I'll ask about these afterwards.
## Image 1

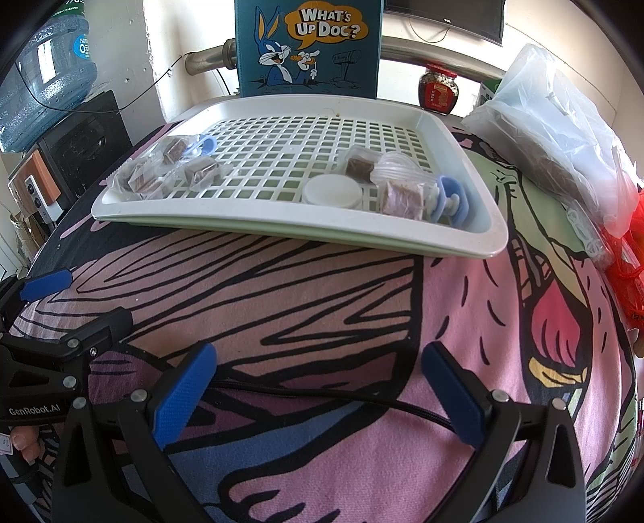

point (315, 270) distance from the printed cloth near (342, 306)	2.8 centimetres
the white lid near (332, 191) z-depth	14.9 centimetres
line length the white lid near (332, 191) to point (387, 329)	8.9 centimetres
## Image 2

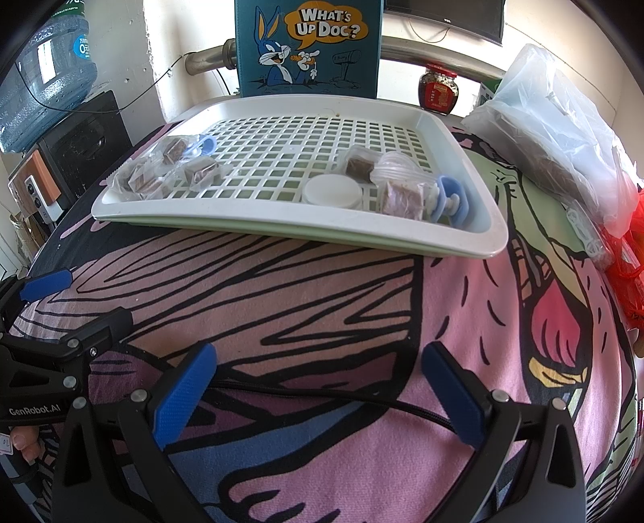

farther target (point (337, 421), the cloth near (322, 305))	the cloth near (322, 305)
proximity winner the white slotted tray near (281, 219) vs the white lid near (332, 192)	the white slotted tray
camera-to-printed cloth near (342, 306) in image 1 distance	12.9 centimetres
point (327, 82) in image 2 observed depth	34.3 centimetres
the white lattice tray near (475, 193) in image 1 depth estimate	14.0 centimetres
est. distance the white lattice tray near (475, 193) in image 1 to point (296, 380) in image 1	16.2 centimetres
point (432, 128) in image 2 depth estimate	22.5 centimetres
